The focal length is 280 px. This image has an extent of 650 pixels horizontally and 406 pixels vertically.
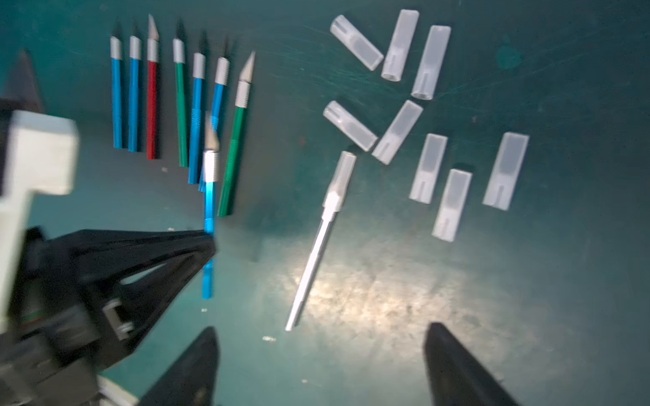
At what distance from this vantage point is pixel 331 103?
20.2 centimetres

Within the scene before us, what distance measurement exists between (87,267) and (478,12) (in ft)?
0.842

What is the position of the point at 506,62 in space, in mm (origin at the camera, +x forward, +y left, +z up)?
(163, -104, 76)

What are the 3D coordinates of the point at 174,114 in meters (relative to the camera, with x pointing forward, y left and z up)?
(0.277, 0.152, 0.084)

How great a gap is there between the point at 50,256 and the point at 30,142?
6.1 centimetres

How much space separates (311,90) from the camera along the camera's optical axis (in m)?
0.214

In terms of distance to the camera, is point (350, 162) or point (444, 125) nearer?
point (444, 125)

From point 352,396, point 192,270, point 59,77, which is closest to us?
point 192,270

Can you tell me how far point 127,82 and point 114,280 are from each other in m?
0.244

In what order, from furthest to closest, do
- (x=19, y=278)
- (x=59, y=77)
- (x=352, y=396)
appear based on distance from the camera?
(x=59, y=77) → (x=352, y=396) → (x=19, y=278)

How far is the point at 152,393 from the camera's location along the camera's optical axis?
0.227ft

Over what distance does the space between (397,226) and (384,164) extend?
0.041 m

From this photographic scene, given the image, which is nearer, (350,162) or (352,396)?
(350,162)

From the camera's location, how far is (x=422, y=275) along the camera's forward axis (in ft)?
0.641

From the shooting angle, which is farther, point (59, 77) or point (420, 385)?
point (59, 77)

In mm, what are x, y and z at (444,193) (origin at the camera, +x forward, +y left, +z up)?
(184, -76, 6)

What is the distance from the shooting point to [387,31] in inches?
7.36

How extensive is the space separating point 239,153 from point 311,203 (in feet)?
0.267

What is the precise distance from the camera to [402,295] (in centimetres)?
20.2

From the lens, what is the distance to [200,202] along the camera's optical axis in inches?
10.78

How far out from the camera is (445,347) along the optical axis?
0.087 metres

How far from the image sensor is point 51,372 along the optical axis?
0.133m

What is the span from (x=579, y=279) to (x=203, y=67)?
12.20 inches
